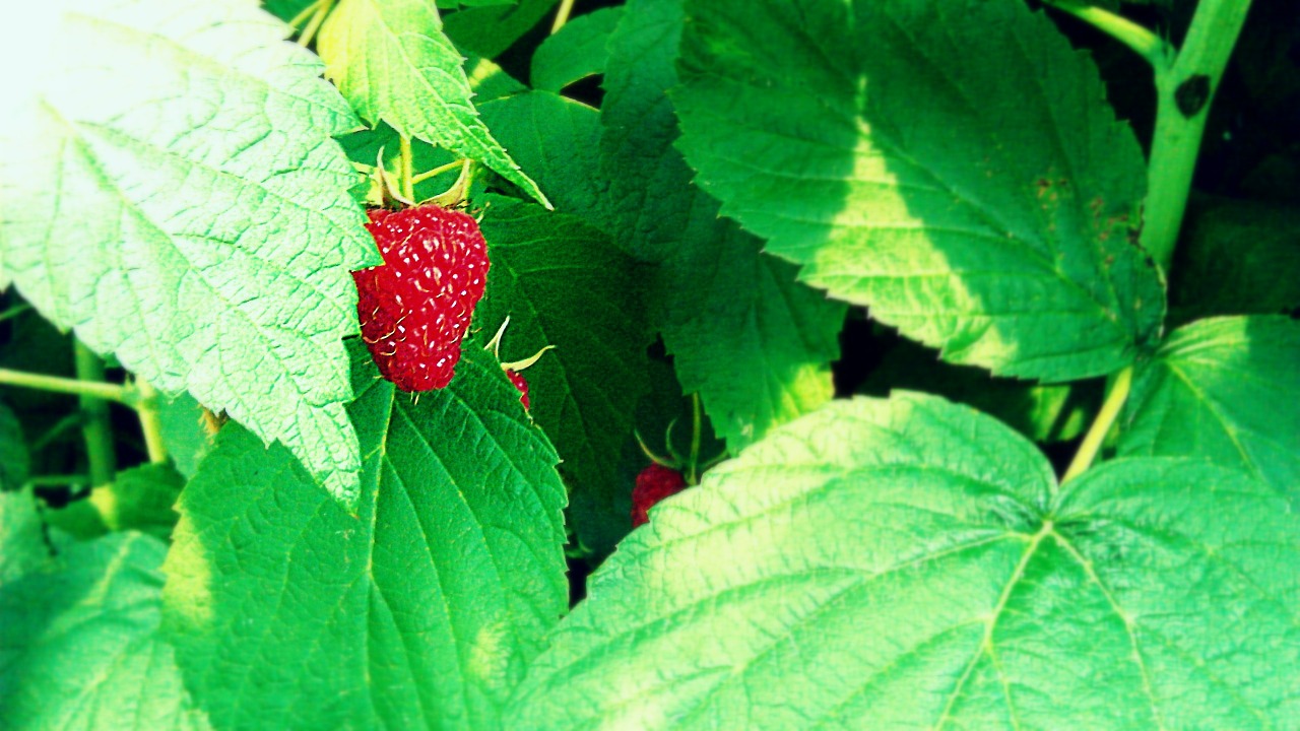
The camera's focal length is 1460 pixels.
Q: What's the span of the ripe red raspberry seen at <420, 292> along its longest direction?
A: 2.0 cm
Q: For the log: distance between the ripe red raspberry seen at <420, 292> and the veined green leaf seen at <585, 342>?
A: 2.8 cm
